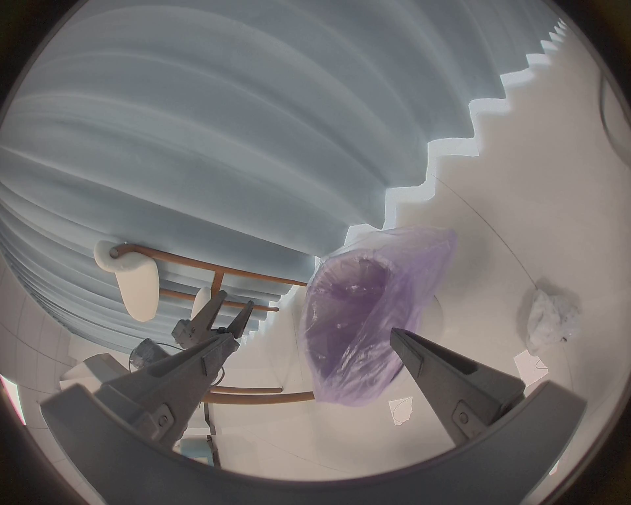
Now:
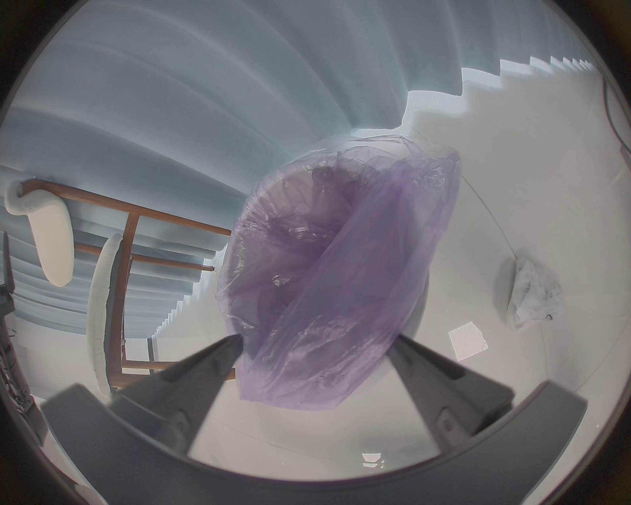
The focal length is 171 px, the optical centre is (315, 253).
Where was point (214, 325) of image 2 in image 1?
[278, 356]
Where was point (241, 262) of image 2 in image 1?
[315, 315]
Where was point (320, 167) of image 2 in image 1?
[363, 259]
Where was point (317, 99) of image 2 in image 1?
[354, 177]
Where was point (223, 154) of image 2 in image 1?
[288, 228]
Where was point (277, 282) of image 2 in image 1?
[339, 326]
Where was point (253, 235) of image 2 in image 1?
[322, 296]
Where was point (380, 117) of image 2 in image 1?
[406, 179]
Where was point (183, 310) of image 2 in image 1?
[247, 343]
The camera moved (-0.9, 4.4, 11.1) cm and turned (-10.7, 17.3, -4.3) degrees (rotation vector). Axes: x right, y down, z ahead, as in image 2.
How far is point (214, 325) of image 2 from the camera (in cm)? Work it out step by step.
Same point in image 1: (278, 356)
Lens distortion: too large to triangulate
Depth ~ 68.5 cm
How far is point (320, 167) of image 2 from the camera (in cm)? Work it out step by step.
Same point in image 1: (363, 259)
Lens distortion: small
Corrected for the turn = (363, 259) rotated by (10.7, -17.3, 4.3) degrees = (311, 229)
Parallax in y = 229 - 167 = 62 px
Pixels from centre = 229 - 253 = -24 px
Depth = (focal length * move down - pixels from centre * move ahead) / parallax = (171 * 4.4 - (-24) * 11.1) / 62 = (752.4 - (-266.4)) / 62 = 1018.8 / 62 = 16.4 cm
